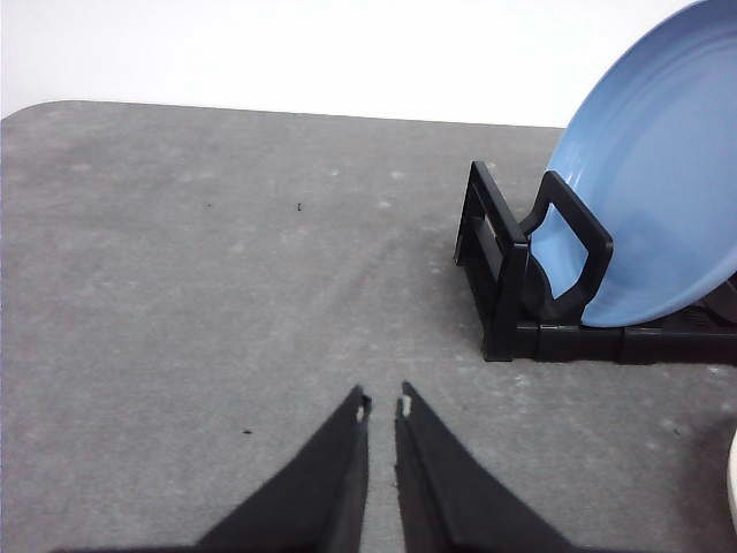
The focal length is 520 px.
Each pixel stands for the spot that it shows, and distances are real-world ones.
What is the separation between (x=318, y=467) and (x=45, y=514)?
7.43 inches

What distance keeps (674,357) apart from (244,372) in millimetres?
254

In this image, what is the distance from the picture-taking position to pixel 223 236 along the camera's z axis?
0.413 meters

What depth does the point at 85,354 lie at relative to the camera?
0.957ft

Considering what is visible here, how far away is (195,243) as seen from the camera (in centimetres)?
40.1

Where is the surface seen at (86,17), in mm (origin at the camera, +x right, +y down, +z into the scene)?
(-361, -314, 638)

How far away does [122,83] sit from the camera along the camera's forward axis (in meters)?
0.681

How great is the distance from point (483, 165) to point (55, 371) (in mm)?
290

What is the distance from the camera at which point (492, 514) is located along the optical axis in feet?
0.245

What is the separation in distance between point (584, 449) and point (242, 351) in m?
0.191

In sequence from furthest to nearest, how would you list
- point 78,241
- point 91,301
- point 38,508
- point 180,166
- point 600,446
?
1. point 180,166
2. point 78,241
3. point 91,301
4. point 600,446
5. point 38,508

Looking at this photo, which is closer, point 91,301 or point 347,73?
point 91,301

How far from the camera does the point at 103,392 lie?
0.270 metres

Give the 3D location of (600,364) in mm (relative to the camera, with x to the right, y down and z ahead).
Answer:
(131, 54, 317)

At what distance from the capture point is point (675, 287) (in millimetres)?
270

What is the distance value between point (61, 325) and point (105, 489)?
12.8cm

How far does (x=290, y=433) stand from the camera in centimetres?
25.6

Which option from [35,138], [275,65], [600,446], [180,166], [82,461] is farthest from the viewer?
[275,65]

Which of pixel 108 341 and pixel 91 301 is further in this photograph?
pixel 91 301

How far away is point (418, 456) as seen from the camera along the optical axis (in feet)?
0.299

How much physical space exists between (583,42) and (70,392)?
2.234 feet

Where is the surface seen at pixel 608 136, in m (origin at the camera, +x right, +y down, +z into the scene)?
(0.161, -0.100, 0.376)

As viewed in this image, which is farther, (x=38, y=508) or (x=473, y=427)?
(x=473, y=427)
